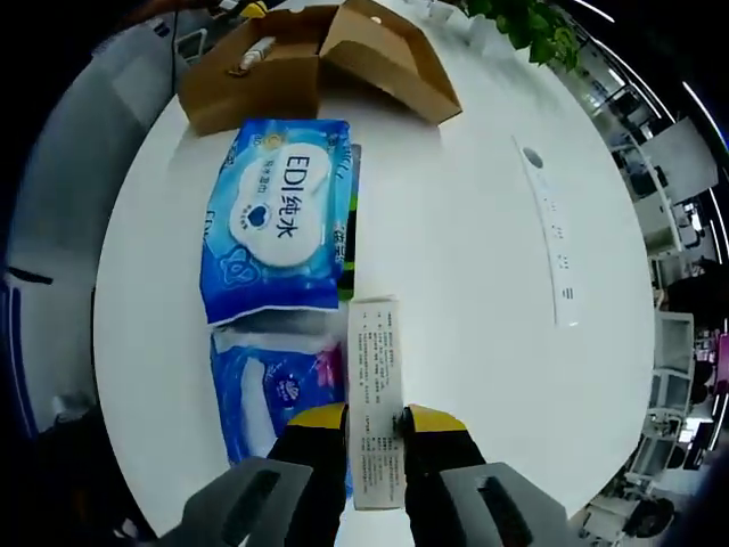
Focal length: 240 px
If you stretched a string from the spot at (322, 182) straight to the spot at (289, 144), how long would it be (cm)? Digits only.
5
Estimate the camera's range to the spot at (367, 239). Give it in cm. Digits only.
20
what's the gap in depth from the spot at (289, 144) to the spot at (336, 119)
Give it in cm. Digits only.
5
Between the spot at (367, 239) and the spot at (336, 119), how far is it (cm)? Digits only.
16
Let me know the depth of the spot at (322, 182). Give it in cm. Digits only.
16
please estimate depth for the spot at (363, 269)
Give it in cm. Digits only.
20
